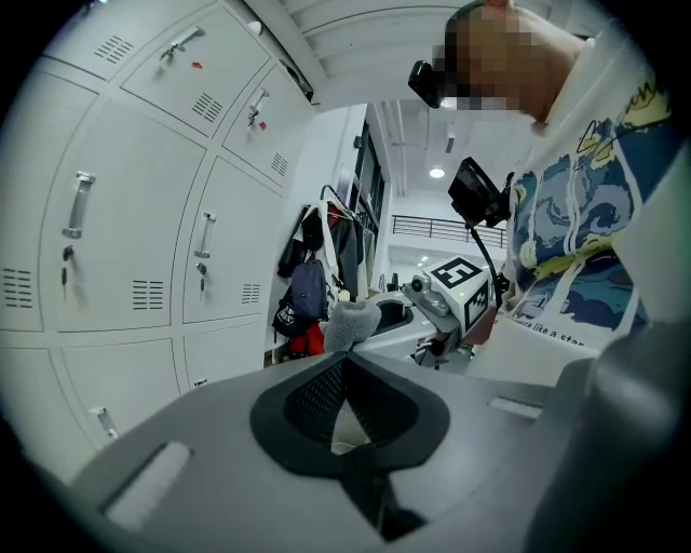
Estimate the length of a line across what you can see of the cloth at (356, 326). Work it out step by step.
Actual span ≈ 5.1 cm
Endpoints: (323, 326), (377, 326)
Span in pixels = 377 - 323 = 54 px
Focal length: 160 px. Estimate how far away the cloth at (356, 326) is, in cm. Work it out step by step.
Distance = focal length * actual span / span in pixels = 160 * 5.1 / 54 = 15.1 cm
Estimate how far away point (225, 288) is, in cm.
40.3
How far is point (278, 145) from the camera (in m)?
0.452
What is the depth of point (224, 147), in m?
0.300
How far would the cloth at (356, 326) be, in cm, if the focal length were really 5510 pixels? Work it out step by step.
Distance = focal length * actual span / span in pixels = 5510 * 5.1 / 54 = 520.4 cm
